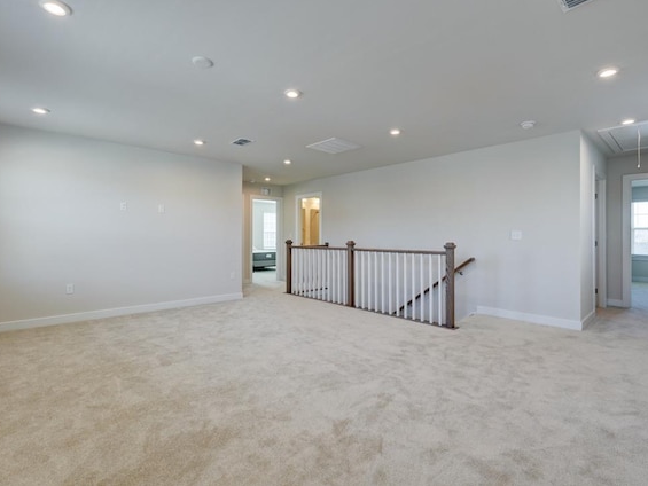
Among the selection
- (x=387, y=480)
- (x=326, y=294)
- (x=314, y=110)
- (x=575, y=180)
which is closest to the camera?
(x=387, y=480)

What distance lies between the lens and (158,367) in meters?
2.92

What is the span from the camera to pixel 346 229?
7076 mm

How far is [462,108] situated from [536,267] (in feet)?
8.03

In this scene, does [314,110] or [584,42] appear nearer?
[584,42]

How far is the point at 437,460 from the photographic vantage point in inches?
68.2

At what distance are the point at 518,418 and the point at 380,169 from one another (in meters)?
5.00

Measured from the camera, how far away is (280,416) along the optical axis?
7.02ft

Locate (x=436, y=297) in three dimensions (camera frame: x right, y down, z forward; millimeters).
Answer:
(1858, 900, 5551)

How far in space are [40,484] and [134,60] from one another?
2.68 metres

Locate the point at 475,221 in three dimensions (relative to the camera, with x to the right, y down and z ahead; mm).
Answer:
(2309, -325, 5122)

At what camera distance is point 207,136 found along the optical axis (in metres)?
4.45

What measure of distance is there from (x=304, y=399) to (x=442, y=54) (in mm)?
2670

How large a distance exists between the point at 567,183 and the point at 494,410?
3.38 m

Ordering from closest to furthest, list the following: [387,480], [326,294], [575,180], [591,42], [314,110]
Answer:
[387,480] → [591,42] → [314,110] → [575,180] → [326,294]

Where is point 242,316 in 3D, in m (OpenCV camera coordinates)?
(-1.15, 1.04, 4.72)

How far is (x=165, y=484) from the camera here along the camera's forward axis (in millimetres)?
1551

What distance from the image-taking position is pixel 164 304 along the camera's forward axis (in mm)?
5207

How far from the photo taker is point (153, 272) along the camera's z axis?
5112mm

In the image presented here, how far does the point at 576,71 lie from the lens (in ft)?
8.84

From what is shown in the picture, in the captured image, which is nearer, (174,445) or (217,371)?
(174,445)

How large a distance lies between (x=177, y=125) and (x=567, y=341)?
507 centimetres

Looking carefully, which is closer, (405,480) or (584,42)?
(405,480)
